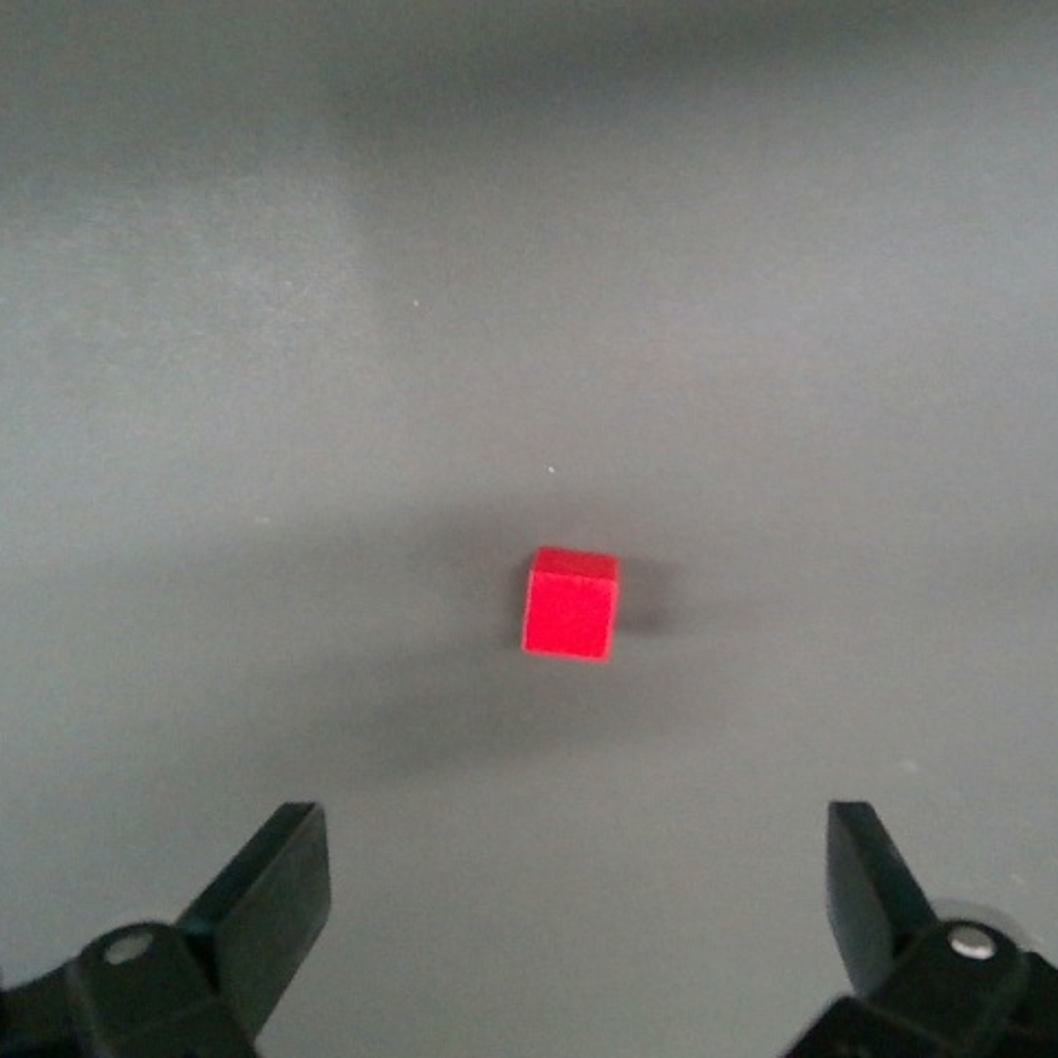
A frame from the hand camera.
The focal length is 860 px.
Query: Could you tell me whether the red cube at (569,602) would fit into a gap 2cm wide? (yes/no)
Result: no
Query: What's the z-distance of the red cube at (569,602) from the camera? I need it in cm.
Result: 34
